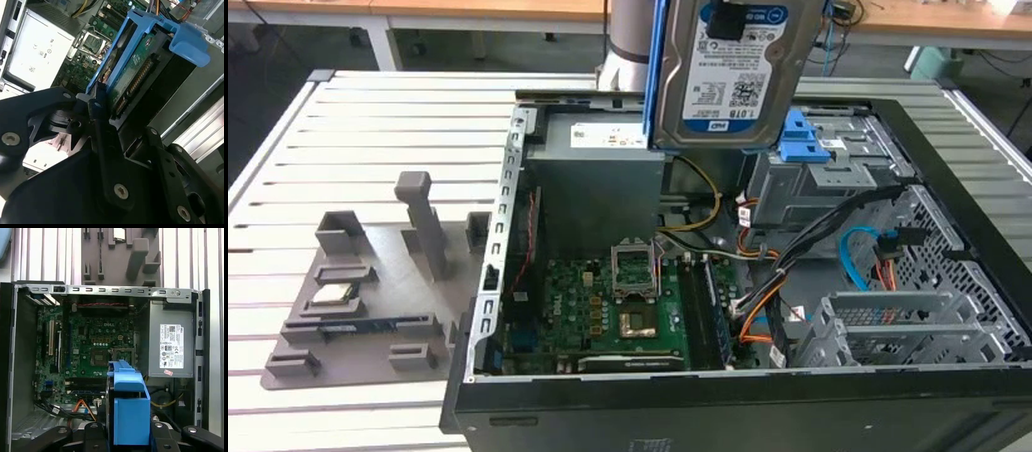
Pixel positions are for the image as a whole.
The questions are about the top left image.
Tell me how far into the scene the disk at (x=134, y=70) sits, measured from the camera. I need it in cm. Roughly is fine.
12
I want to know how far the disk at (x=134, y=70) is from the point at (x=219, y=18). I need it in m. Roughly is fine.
0.40
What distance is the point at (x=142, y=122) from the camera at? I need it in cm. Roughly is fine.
13
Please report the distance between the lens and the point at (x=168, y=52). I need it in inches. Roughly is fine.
4
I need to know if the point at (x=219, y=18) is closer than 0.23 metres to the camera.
Nope.
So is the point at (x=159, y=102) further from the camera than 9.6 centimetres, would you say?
Yep.
